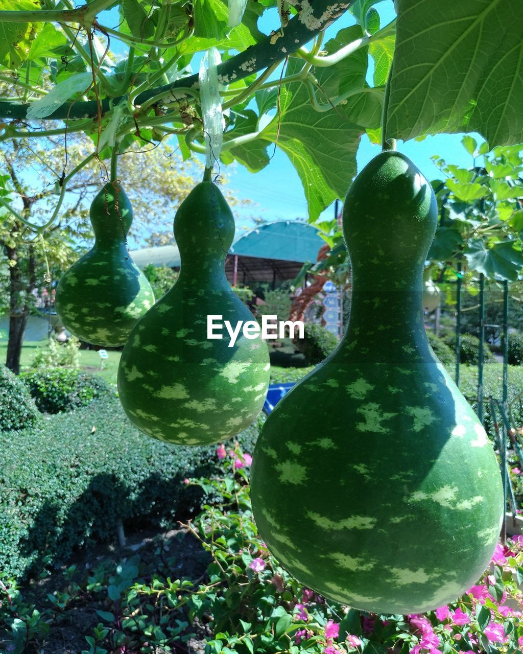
(1) Report the depth value at the metal pole seen at (480,343).
Solution: The camera is separated from the metal pole seen at (480,343) by 3.40 m.
